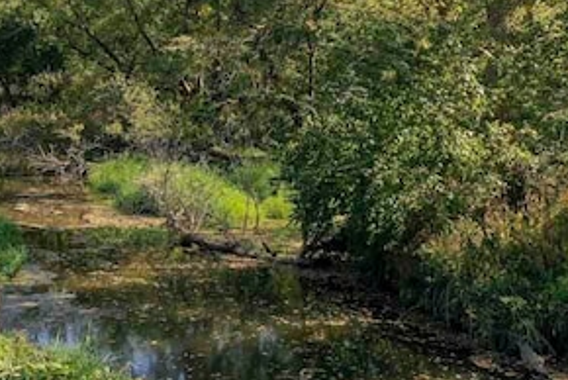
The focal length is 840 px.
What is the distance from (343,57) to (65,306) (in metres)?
5.65

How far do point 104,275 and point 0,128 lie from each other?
18.0 metres

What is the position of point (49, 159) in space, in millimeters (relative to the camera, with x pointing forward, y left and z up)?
(22820, 6478, 813)

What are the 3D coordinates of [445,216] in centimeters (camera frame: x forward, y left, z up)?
(1210, -216, -34)

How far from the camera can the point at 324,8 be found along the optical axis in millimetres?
14670

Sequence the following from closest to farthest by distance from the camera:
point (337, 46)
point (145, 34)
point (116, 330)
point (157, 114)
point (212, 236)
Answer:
point (116, 330) < point (337, 46) < point (212, 236) < point (157, 114) < point (145, 34)

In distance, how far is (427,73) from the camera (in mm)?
12131

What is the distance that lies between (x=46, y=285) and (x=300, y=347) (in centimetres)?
443

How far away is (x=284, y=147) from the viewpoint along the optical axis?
561 inches

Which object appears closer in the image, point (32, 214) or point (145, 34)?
point (32, 214)

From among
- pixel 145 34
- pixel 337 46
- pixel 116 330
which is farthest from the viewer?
pixel 145 34

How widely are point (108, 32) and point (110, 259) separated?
46.3 ft

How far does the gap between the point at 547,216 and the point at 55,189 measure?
14890mm

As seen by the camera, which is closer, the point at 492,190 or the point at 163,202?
the point at 492,190

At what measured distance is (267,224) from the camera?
18586mm

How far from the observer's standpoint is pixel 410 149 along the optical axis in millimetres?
11788

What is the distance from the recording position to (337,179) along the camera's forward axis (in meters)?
13.1

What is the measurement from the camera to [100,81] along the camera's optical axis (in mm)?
26238

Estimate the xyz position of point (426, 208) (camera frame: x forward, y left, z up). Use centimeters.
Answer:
(1232, -194, -24)

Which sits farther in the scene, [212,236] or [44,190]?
[44,190]

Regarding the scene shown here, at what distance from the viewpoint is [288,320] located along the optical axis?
12.3 m

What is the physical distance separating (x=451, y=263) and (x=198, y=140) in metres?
10.3

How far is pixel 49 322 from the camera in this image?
1112 centimetres
